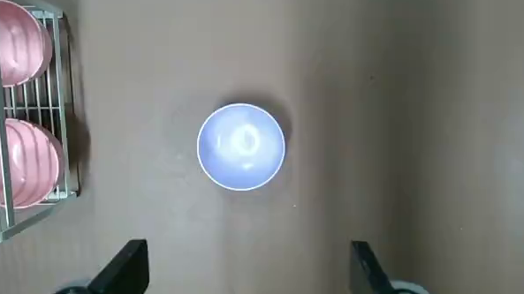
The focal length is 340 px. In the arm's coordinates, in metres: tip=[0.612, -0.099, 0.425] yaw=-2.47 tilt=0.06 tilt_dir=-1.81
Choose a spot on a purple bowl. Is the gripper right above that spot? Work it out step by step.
Purple bowl: pixel (241, 145)
Spot straight below the gripper: (256, 143)
Error right in the image: about -0.025 m
Error up in the image: about -0.002 m
Image right, in the arm's axes = (cos(yaw), sin(yaw)) = (cos(-2.47), sin(-2.47)) = (-0.783, -0.622)
Image up, in the arm's axes = (-sin(yaw), cos(yaw)) = (0.622, -0.783)
Move = error right * image right + error up * image up = -0.025 * (-0.783, -0.622) + (-0.002) * (0.622, -0.783) = (0.018, 0.017) m
Goal = tip + move = (0.612, -0.099) + (0.018, 0.017) = (0.630, -0.082) m
Length of the move = sqrt(0.018^2 + 0.017^2) = 0.025 m
Lined up (within 0.02 m)? 0.025 >= 0.02, so no
